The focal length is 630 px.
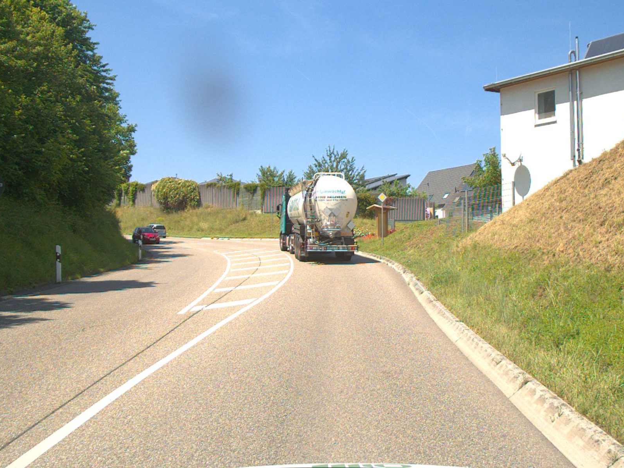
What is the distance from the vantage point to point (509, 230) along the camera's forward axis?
15985 millimetres

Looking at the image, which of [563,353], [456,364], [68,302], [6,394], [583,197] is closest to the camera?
[6,394]

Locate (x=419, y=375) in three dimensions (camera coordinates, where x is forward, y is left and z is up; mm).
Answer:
(6972, -1194, -1495)

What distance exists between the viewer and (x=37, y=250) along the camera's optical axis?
2120 centimetres

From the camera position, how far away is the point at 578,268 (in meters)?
9.94

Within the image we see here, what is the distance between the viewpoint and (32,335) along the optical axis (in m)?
9.54

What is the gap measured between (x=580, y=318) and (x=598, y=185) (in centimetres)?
536

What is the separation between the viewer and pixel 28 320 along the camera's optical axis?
1097cm

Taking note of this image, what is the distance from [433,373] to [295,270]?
690 inches

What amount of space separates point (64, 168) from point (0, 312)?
52.5 feet

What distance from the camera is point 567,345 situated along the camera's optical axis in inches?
276

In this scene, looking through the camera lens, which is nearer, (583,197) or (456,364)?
(456,364)

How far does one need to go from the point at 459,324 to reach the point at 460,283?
406 cm

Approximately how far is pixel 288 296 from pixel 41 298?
224 inches

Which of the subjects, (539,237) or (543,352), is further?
(539,237)

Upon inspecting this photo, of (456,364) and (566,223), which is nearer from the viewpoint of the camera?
(456,364)

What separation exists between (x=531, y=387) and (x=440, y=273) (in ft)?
30.8

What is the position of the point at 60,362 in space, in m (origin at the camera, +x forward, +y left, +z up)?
(7.56, 2.98, -1.46)

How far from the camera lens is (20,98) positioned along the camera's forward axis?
2528 centimetres

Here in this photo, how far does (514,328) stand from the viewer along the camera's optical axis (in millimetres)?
8206

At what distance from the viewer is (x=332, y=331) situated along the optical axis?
32.8 ft

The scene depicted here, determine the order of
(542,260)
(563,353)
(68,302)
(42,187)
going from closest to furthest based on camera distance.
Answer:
1. (563,353)
2. (542,260)
3. (68,302)
4. (42,187)

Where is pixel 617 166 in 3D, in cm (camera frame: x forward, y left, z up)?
(1259, -619, 131)
